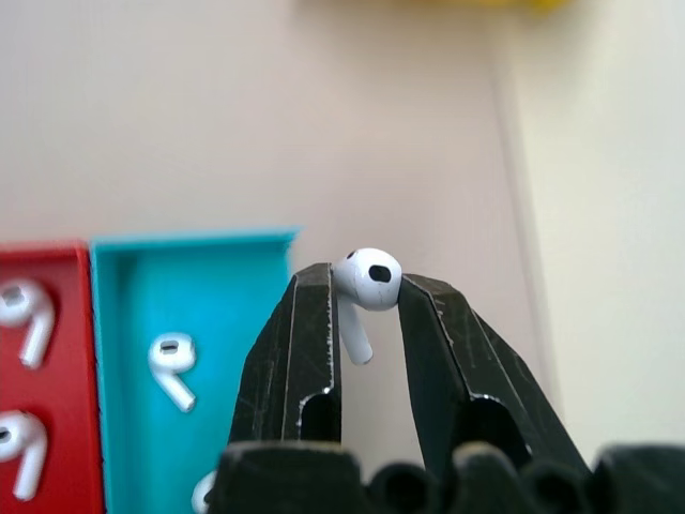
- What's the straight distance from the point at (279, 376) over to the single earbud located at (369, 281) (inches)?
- 1.6 inches
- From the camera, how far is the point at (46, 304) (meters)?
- 0.148 meters
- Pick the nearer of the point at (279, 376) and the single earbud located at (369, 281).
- The point at (279, 376)
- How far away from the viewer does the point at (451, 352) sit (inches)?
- 2.7 inches
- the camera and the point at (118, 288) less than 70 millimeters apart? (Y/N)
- N
